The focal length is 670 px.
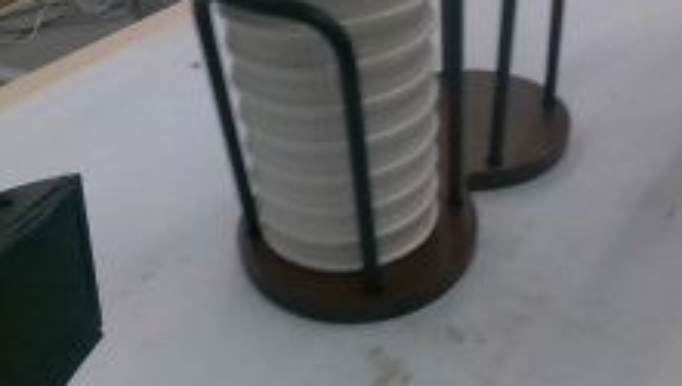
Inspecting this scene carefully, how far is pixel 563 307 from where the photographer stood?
0.870 feet

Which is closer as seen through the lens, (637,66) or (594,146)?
(594,146)

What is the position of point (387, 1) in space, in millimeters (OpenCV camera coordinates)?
(15, -61, 213)

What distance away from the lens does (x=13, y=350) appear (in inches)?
2.87

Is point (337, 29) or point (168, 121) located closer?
point (337, 29)

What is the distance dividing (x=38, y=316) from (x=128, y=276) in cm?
23.5

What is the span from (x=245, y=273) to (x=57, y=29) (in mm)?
2248

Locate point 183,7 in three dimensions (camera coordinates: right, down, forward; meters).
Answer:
(-0.132, -0.156, 0.565)

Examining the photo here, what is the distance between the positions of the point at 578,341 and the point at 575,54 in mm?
249

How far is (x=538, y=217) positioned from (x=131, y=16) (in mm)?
2221

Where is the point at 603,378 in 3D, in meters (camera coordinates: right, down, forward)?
(0.093, 0.066, 0.236)

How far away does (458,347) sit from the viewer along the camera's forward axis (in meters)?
0.254

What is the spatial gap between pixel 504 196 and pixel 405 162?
0.091 meters

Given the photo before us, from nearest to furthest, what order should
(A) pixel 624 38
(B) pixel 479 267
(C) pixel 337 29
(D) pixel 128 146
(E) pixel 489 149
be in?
(C) pixel 337 29
(B) pixel 479 267
(E) pixel 489 149
(D) pixel 128 146
(A) pixel 624 38

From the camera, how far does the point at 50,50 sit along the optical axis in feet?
6.911

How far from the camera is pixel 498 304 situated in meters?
0.269

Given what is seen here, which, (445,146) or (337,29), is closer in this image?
(337,29)

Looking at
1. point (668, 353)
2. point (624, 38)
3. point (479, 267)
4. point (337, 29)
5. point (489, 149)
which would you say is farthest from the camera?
point (624, 38)

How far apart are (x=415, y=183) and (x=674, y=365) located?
0.115 m

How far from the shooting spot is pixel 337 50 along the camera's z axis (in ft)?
0.658

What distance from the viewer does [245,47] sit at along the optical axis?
228 mm

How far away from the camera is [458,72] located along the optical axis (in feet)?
0.872

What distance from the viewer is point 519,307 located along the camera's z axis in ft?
0.876
